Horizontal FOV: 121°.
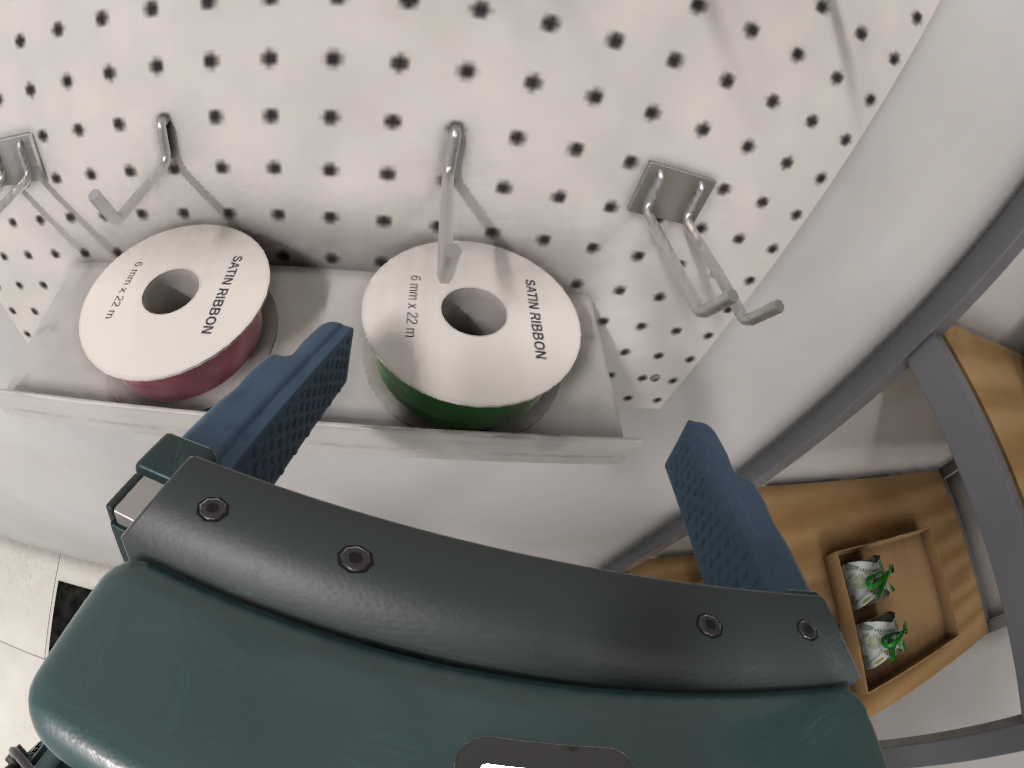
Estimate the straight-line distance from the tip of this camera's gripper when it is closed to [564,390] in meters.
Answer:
0.066

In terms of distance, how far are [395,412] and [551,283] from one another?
0.291 ft

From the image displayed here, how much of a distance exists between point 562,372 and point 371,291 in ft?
0.270

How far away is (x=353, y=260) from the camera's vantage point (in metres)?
0.225

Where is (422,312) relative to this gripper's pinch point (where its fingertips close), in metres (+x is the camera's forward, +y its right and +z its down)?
(0.033, -0.037, -0.033)

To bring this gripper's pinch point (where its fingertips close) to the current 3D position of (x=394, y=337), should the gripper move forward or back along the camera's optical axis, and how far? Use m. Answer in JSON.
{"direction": "forward", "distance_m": 0.023}

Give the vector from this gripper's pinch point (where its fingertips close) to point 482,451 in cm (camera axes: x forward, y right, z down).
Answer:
(3.4, -1.4, 2.1)

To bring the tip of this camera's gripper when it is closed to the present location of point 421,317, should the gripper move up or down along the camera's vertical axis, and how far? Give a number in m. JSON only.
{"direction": "up", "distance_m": 0.031}

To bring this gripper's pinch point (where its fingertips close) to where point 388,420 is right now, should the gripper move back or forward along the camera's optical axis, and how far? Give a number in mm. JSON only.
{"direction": "forward", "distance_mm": 34}

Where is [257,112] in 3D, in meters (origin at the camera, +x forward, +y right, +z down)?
(0.154, -0.102, -0.109)

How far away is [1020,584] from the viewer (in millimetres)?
186

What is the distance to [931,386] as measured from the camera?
11.75 inches

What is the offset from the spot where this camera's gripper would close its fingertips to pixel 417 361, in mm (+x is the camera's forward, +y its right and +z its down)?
(19, -36, -13)

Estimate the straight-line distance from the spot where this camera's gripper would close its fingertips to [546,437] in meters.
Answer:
0.035

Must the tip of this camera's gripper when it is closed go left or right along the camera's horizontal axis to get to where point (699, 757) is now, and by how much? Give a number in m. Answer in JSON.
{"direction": "right", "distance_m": 0.019}

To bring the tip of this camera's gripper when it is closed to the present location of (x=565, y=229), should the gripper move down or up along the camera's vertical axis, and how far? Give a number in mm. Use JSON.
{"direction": "up", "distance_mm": 79}

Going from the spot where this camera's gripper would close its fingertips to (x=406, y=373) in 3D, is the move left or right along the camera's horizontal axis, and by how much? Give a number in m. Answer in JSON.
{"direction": "left", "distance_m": 0.039}

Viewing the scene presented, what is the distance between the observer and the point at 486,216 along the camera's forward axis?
0.211 m

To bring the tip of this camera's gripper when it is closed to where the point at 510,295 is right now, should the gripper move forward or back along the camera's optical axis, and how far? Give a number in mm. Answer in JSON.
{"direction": "forward", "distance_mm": 50}

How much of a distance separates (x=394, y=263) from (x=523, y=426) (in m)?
0.088
